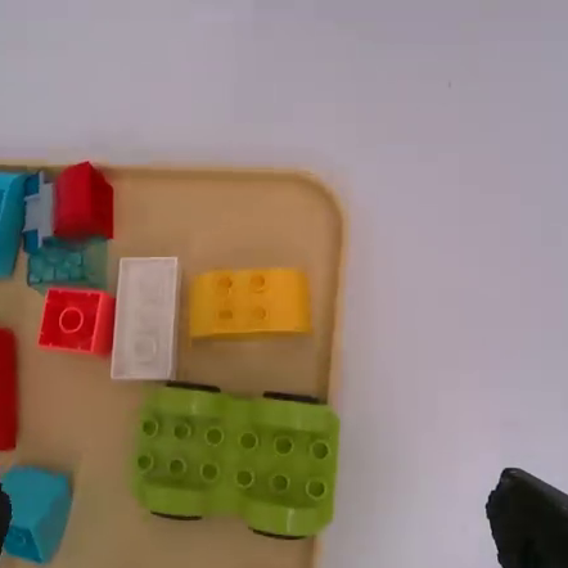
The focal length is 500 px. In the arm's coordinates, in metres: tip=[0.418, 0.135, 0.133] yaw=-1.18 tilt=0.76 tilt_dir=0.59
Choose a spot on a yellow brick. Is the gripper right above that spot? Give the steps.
Yellow brick: at (248, 305)
Spot straight below the gripper: (304, 475)
Error right in the picture ≈ -0.024 m
Error up in the picture ≈ 0.079 m
Picture right, in the arm's axes = (cos(yaw), sin(yaw)) = (cos(-1.18), sin(-1.18)) = (0.381, -0.925)
Picture up, in the arm's axes = (-sin(yaw), cos(yaw)) = (0.925, 0.381)
Move = error right * picture right + error up * picture up = -0.024 * (0.381, -0.925) + 0.079 * (0.925, 0.381) = (0.064, 0.052) m
New position = tip + move = (0.418, 0.135) + (0.064, 0.052) = (0.482, 0.187) m
Length of the move = sqrt(0.064^2 + 0.052^2) = 0.082 m
Lined up (within 0.02 m)? 0.082 >= 0.02, so no
